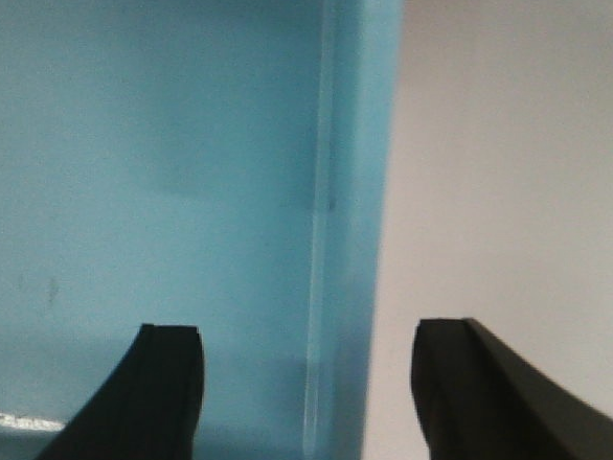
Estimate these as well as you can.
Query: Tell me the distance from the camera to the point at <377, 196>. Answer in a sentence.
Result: The depth is 7.3 in.
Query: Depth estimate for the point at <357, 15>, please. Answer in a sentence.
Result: The depth is 5.4 in.
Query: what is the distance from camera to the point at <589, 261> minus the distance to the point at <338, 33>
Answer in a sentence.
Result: It's 1.0 in farther away.
